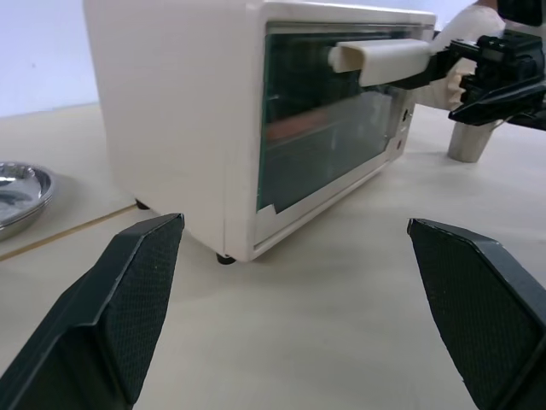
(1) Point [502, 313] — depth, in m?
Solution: 0.064
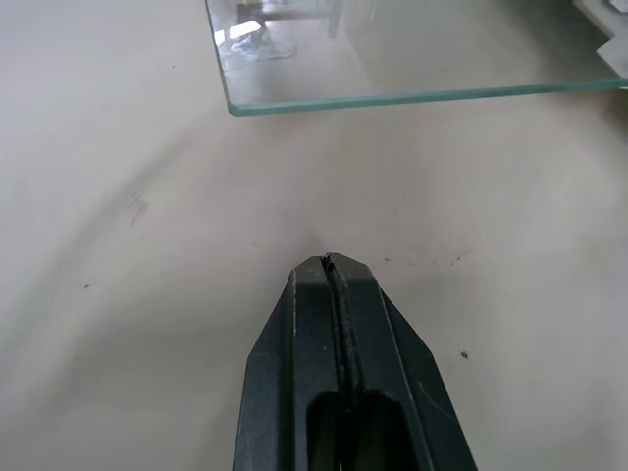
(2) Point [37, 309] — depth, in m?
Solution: 0.095
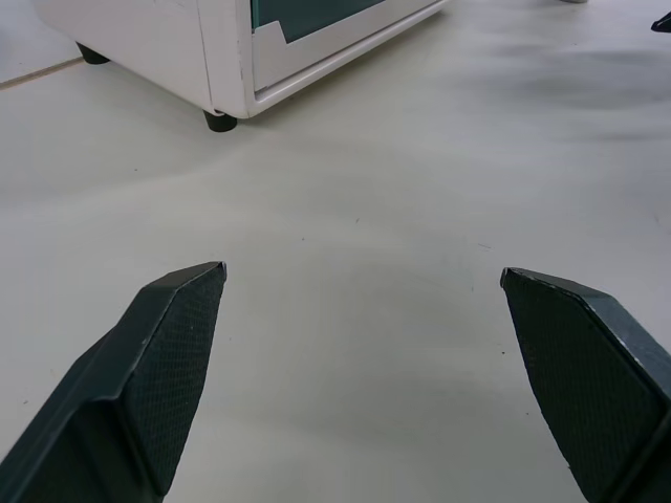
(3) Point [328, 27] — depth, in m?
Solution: 0.240
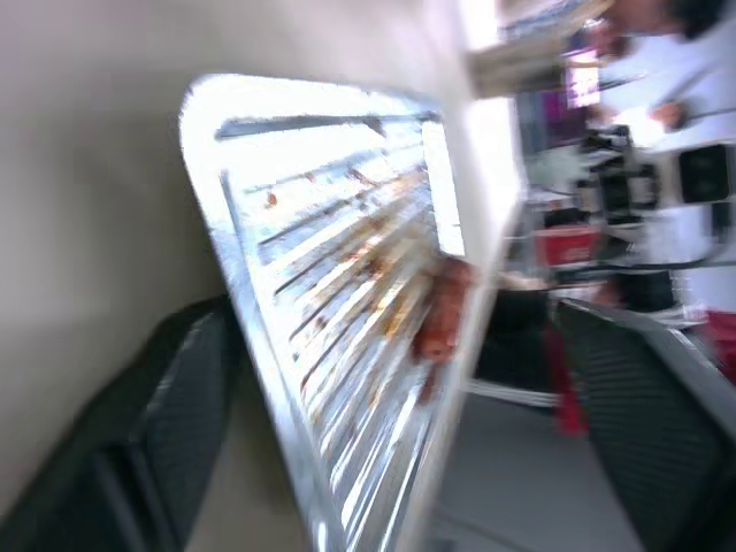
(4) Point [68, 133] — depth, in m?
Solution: 0.072
